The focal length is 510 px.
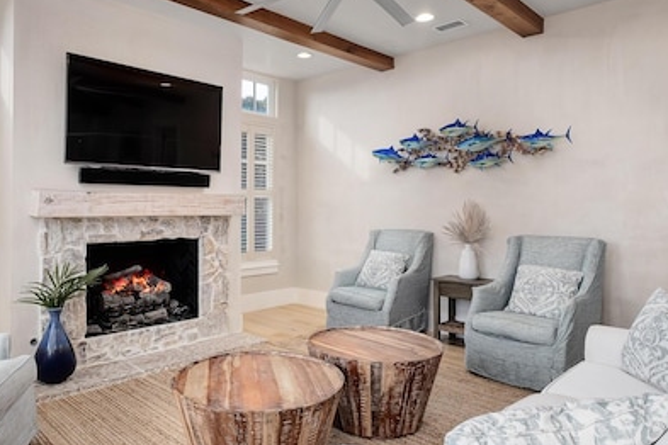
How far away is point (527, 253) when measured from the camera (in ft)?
14.6

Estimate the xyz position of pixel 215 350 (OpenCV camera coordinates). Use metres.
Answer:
(-1.03, 1.09, 4.28)

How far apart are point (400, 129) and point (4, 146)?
3.71 meters

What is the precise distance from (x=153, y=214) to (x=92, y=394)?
1461mm

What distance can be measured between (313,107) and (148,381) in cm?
388

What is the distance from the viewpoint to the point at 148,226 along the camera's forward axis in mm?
4145

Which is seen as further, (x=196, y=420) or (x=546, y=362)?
(x=546, y=362)

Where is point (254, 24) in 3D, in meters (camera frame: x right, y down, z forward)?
(-0.67, -1.63, 4.13)

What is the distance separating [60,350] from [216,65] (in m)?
2.80

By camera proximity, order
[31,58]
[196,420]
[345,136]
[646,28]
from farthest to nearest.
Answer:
[345,136] → [646,28] → [31,58] → [196,420]

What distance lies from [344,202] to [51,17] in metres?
3.54

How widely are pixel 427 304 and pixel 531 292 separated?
1271mm

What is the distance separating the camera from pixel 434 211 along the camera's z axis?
17.2ft

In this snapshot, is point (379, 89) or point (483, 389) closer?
point (483, 389)

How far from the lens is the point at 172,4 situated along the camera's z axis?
3.93 m

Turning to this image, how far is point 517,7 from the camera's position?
4.08 metres

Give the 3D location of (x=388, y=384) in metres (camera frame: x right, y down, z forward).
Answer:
(0.26, 0.83, 2.67)

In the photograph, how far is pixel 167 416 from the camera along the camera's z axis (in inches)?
115

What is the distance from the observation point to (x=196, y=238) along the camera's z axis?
4556 mm

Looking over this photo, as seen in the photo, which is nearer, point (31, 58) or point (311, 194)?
point (31, 58)

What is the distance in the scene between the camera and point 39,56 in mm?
3451

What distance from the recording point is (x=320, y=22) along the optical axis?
9.97 feet

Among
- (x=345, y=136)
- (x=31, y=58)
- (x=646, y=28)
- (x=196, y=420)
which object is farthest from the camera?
(x=345, y=136)
